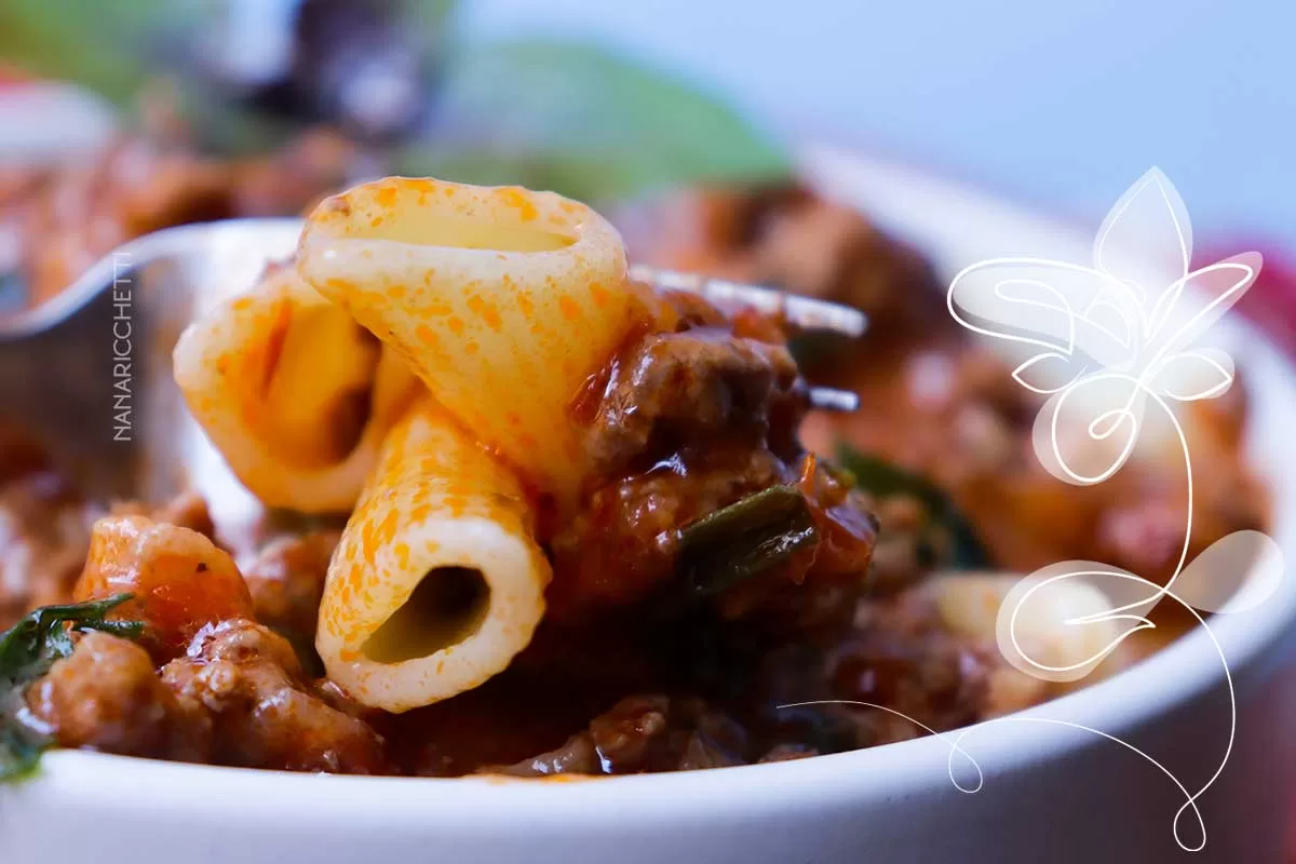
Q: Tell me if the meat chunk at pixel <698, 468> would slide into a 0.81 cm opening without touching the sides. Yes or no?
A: No
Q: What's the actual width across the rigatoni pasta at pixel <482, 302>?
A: Roughly 1.3 cm
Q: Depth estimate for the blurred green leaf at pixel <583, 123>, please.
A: Roughly 24.9 cm
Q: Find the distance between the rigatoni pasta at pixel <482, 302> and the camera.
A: Roughly 11.1 cm
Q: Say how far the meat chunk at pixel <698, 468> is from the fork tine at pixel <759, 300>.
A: Roughly 2.8 cm
